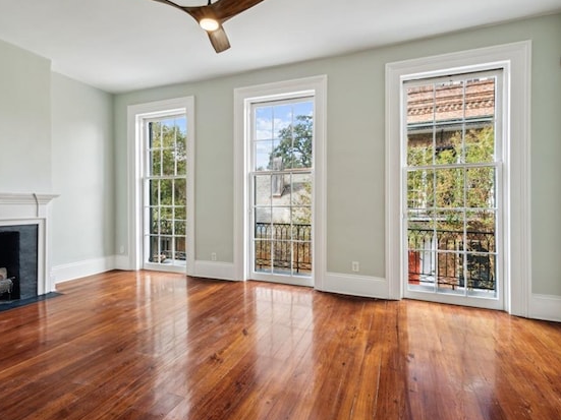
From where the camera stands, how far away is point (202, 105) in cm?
463

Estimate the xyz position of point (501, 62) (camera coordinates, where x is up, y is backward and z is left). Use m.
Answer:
(1.52, -3.32, -2.27)

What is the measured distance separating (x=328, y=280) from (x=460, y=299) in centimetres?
146

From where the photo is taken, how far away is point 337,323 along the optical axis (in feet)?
9.70

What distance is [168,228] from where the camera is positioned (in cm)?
503

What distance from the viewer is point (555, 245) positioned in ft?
10.5

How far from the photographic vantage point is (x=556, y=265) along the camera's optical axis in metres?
3.19

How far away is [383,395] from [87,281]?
4238 mm

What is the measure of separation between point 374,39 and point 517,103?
1.60 meters

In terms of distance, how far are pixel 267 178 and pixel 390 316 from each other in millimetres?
2385

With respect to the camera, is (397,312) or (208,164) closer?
(397,312)

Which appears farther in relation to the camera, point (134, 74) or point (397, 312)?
point (134, 74)

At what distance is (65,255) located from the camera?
4.40 meters

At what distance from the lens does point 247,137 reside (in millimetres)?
4483

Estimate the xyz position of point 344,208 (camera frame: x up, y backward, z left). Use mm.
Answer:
(14, -3942, -793)

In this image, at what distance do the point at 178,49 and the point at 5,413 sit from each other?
366 centimetres

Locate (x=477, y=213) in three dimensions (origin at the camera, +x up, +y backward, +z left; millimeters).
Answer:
(-32, -3558, -2161)

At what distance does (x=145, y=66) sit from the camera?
410 cm

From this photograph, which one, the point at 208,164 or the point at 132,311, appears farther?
the point at 208,164

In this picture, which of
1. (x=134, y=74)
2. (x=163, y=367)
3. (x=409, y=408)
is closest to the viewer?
(x=409, y=408)

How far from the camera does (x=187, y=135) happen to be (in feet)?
15.4

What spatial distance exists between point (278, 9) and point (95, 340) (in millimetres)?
3375

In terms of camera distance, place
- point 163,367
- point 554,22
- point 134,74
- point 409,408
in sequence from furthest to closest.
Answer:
point 134,74 > point 554,22 > point 163,367 > point 409,408
